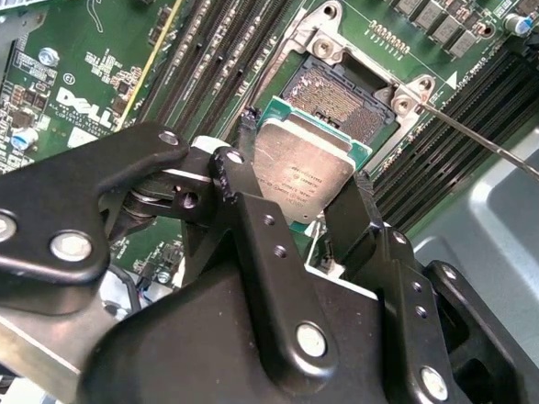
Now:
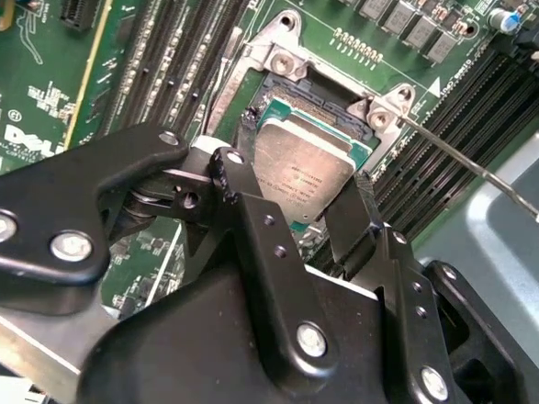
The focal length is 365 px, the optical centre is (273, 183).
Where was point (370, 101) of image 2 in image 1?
[395, 88]
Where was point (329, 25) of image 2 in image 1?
[366, 17]
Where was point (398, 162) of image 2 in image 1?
[414, 147]
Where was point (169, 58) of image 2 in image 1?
[220, 35]
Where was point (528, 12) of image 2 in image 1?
[538, 19]
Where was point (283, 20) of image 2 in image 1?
[326, 9]
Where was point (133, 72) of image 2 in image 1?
[185, 46]
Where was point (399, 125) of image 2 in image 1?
[418, 112]
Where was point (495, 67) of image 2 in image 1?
[506, 65]
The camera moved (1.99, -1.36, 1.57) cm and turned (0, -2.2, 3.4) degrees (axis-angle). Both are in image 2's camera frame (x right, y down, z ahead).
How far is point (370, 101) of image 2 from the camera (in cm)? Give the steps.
In image 1: (395, 88)
Lens distortion: small
Corrected for the turn = (395, 88) rotated by (0, 2.2, -3.4) degrees = (405, 79)
Disparity in x = 405 - 370 = 35 px
Pixels from centre = 405 - 273 = 132 px
Depth = (focal length * move right - pixels from centre * move ahead) / disparity = (365 * 1.99 - 132 * 1.57) / 35 = (726.35 - 207.24) / 35 = 519.11 / 35 = 14.8 cm
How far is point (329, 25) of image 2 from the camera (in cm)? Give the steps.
In image 1: (366, 17)
Lens distortion: small
Corrected for the turn = (366, 17) rotated by (0, 2.2, -3.4) degrees = (371, 10)
Disparity in x = 371 - 329 = 42 px
Pixels from centre = 371 - 273 = 98 px
Depth = (focal length * move right - pixels from centre * move ahead) / disparity = (365 * 1.99 - 98 * 1.57) / 42 = (726.35 - 153.86) / 42 = 572.49 / 42 = 13.6 cm
